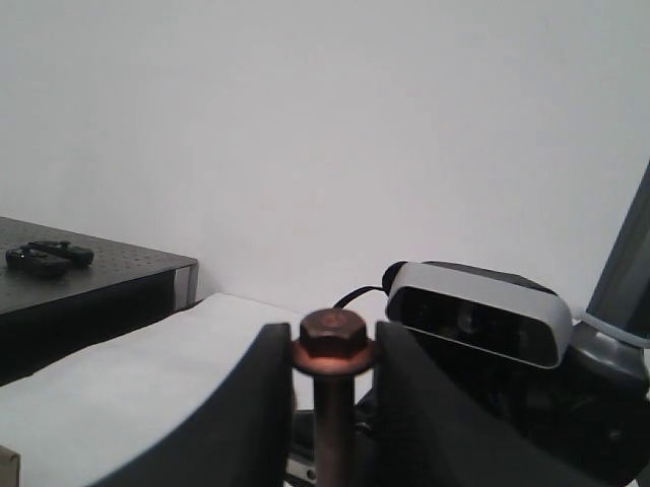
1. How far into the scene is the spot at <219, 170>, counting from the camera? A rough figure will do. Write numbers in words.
eighty-six centimetres
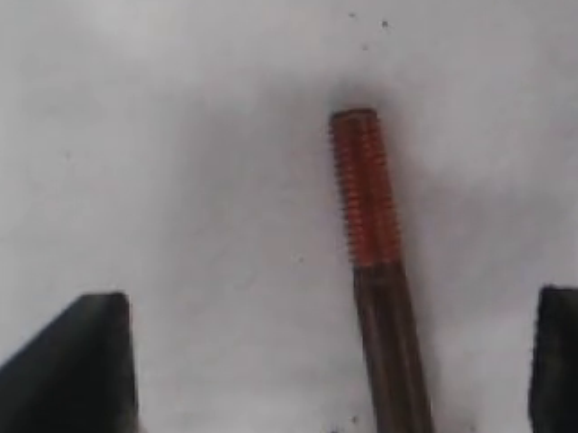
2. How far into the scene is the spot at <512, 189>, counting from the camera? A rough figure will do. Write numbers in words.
seventeen centimetres
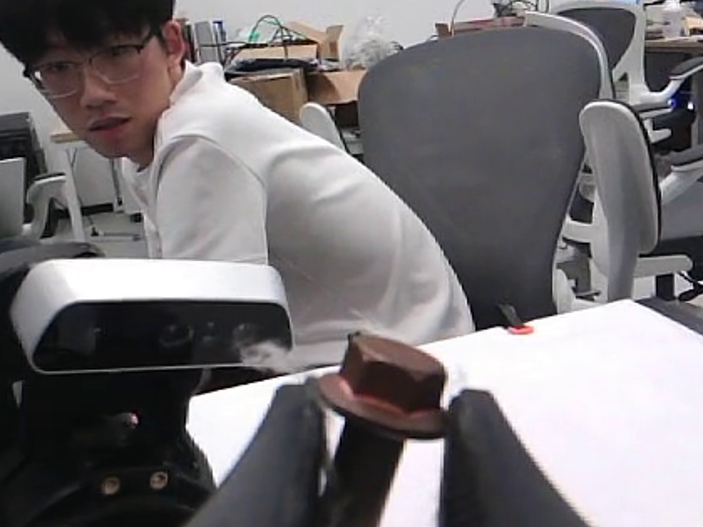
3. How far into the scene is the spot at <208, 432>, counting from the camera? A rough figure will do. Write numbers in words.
sixty-one centimetres
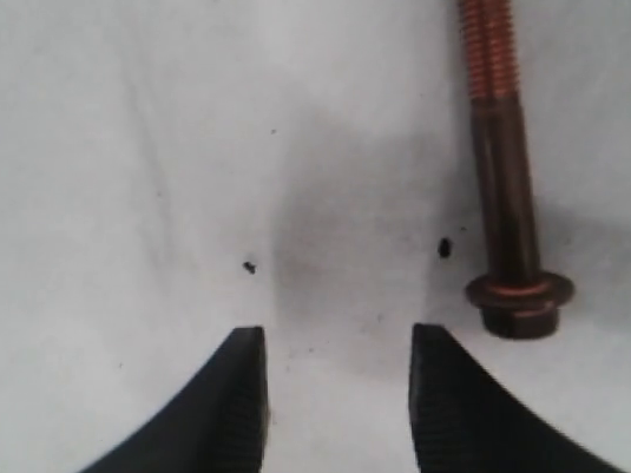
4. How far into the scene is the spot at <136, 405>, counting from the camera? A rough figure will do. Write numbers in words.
sixteen centimetres
